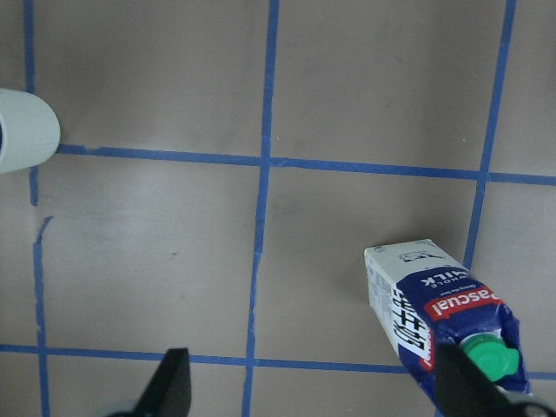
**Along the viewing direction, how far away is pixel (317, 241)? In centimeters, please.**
45.1

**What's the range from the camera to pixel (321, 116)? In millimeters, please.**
422

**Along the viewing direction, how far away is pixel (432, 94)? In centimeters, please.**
41.9

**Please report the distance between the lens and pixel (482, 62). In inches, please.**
16.3

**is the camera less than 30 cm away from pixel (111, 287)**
No.

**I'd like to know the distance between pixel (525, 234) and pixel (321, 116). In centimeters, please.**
26.5

